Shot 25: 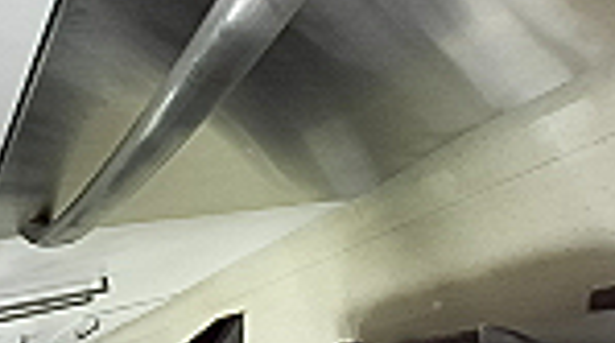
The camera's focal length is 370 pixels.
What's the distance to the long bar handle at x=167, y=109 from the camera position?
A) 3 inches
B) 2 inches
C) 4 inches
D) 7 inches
D)
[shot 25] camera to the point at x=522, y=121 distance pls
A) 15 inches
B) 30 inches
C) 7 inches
B)
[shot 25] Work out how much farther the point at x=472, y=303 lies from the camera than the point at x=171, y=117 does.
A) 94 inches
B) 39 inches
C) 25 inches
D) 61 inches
C)
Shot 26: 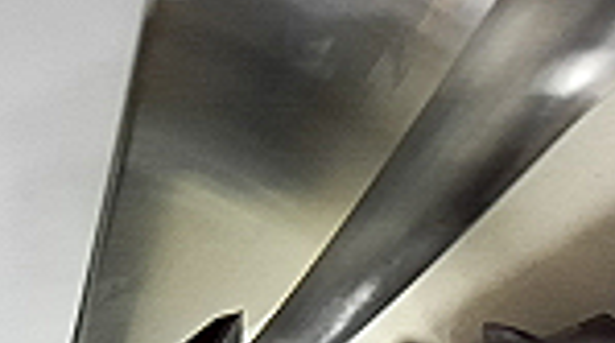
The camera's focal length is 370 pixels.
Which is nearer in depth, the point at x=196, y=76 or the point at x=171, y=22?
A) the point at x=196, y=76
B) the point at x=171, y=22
B)
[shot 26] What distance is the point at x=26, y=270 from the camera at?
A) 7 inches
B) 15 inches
A)
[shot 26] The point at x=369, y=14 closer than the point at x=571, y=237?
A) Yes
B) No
A)
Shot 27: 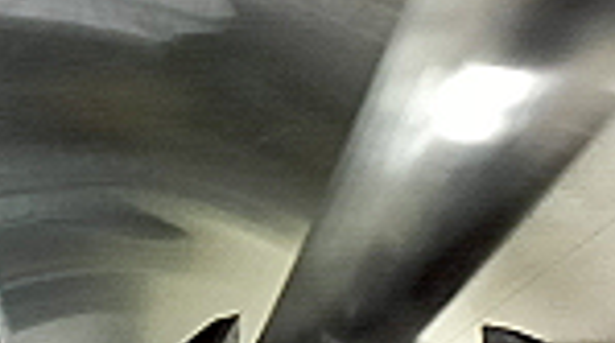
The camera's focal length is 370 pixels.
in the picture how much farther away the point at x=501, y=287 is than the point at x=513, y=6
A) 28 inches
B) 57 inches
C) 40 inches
A)
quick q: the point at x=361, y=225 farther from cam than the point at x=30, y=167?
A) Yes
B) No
B)
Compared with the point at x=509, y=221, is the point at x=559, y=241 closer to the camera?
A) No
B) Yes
A)
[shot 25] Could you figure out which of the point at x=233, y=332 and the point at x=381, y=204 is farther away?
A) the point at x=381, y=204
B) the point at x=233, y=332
A)
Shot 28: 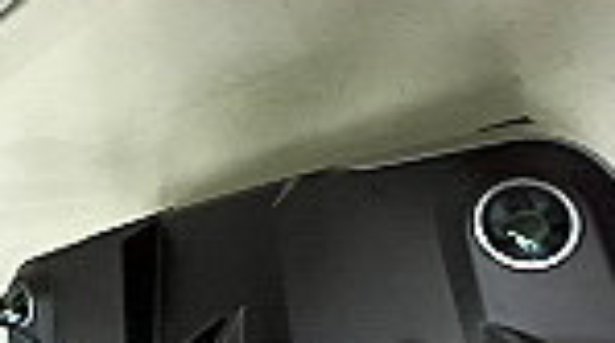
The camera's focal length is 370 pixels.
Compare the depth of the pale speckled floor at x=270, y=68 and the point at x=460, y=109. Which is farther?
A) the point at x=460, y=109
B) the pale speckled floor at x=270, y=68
B)
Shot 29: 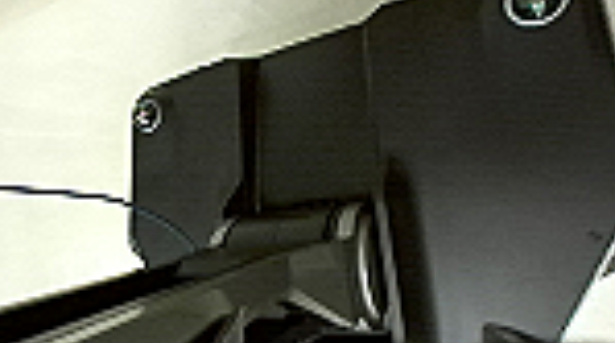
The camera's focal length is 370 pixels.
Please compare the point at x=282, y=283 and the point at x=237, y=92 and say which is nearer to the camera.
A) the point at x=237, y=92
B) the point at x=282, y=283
B)
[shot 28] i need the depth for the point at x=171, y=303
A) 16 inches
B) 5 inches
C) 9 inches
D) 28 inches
A)
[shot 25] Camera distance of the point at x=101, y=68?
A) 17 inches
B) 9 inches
B)
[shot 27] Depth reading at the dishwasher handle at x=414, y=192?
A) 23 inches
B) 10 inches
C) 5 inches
C)
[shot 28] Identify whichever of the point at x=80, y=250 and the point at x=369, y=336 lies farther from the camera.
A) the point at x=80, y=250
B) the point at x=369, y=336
A)
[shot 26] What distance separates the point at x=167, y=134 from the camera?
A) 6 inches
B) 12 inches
A)
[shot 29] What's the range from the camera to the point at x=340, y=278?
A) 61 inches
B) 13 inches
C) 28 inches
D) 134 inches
B)
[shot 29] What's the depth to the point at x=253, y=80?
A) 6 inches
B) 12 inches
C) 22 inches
C)
